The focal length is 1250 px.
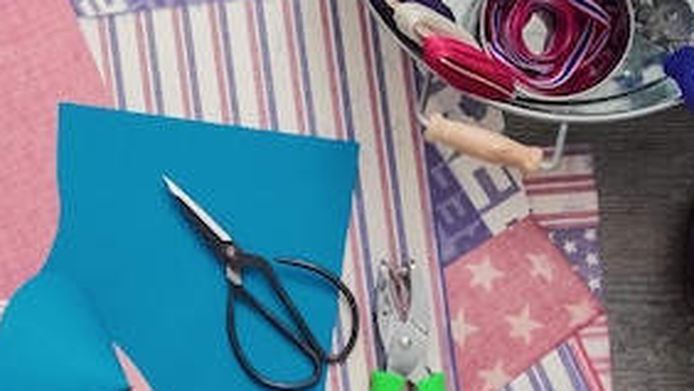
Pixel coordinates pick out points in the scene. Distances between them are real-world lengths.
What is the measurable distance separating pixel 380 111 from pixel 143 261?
175mm

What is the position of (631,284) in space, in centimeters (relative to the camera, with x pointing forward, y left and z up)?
(80, -18, -6)

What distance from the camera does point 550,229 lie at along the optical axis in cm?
80

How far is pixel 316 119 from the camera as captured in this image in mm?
791

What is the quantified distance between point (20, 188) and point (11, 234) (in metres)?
0.03

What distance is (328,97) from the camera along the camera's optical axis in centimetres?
79

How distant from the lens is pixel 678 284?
0.80 m

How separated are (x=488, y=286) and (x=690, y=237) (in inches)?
4.9

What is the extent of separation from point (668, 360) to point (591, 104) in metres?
0.17

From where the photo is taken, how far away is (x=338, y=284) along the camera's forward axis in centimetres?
77

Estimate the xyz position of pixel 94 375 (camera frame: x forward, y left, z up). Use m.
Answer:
(0.55, 0.11, -0.08)

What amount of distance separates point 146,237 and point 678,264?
0.33 metres

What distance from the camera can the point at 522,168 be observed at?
2.40ft

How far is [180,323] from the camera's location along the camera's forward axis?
2.53 feet

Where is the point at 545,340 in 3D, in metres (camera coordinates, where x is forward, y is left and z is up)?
(0.79, -0.12, -0.09)

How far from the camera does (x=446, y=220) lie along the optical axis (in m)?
0.79

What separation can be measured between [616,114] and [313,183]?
0.18 m

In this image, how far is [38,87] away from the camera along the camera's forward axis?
2.55 ft
